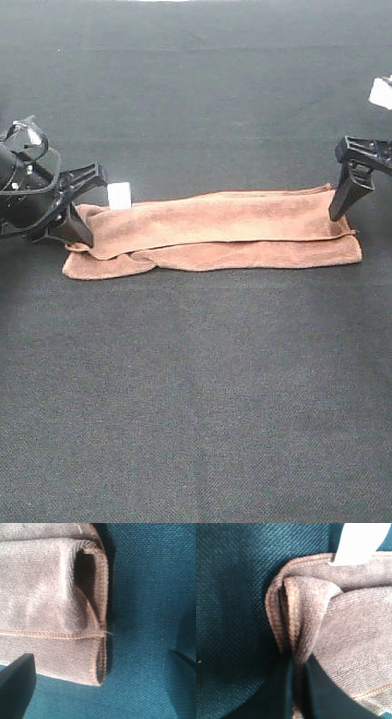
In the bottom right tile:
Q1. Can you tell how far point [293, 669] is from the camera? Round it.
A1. About 10 centimetres.

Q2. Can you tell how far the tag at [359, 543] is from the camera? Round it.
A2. About 12 centimetres.

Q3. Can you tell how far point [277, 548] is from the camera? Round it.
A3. About 11 centimetres.

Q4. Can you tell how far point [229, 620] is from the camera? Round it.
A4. About 10 centimetres.

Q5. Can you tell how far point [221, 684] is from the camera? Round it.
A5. About 11 centimetres.

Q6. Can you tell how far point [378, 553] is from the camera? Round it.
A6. About 15 centimetres.

